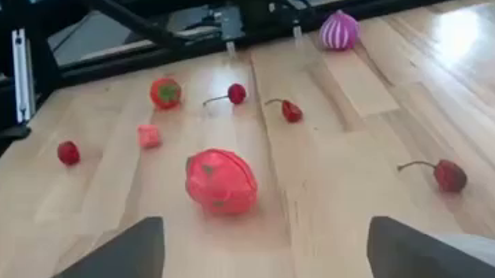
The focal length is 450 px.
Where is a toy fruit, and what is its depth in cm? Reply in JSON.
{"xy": [221, 180], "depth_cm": 33.7}
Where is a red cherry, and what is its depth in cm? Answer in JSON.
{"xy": [67, 151], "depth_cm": 48.9}
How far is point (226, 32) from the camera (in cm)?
71.4
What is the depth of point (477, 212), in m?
0.30
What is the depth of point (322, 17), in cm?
70.6
